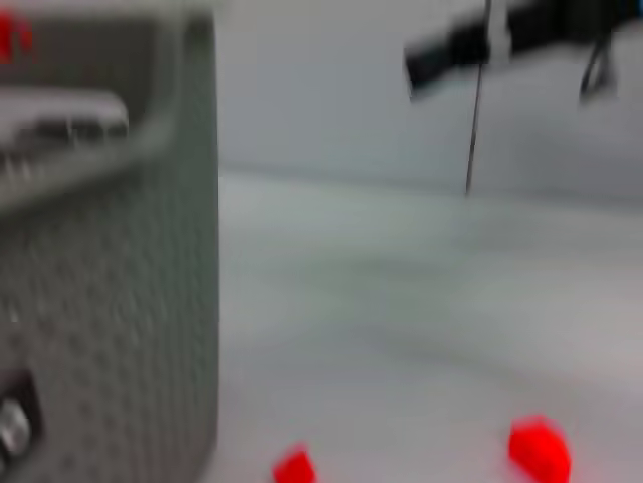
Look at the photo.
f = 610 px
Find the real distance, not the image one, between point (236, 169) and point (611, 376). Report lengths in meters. Roughly 0.543 meters.
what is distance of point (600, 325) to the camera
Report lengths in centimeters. Approximately 41.3 centimeters.
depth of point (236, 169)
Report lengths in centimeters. Approximately 79.3 centimeters.
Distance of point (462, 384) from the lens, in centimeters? About 34.6 centimeters.
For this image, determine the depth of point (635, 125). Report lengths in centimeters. The depth is 70.9 centimeters.
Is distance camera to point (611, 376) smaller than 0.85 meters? yep
